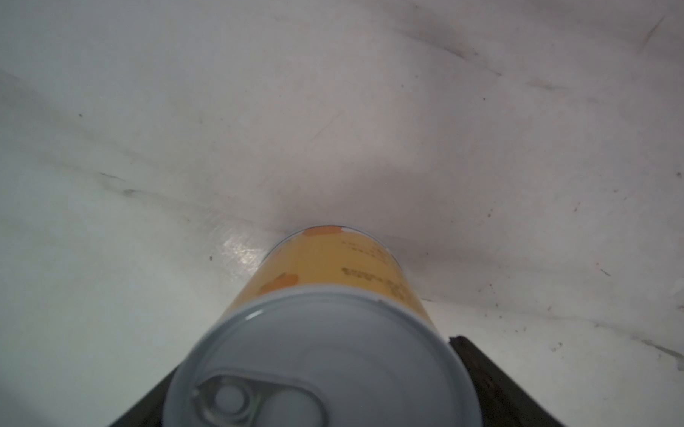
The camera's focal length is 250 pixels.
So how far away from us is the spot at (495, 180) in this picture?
11.2 centimeters

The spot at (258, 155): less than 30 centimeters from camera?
Yes

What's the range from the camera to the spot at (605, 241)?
11.7 centimeters

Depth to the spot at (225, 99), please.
10.5 centimeters

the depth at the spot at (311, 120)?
10.7 centimeters

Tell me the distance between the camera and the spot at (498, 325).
12.3 centimeters

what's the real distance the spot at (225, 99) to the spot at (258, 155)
2.5 centimeters

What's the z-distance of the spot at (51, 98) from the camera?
10.4 centimeters

